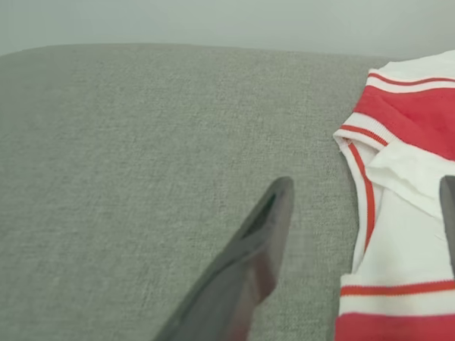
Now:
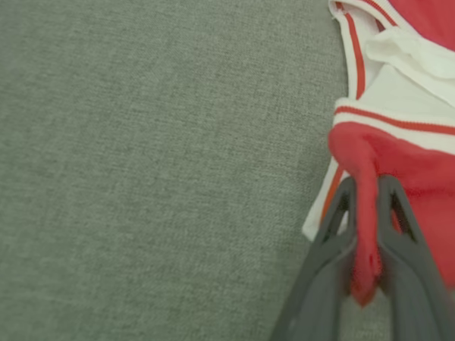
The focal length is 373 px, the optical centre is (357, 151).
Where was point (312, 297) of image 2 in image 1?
moved
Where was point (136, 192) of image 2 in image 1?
out of view
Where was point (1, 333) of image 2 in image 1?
out of view
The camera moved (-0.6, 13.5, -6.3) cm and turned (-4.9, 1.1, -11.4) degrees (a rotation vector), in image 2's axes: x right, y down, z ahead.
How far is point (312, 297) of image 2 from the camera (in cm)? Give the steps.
Same point in image 1: it moved, so can't triangulate
Depth ≈ 6.6 cm
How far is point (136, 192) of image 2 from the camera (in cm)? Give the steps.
Same point in image 1: out of view, so can't triangulate
Depth ≈ 12.1 cm
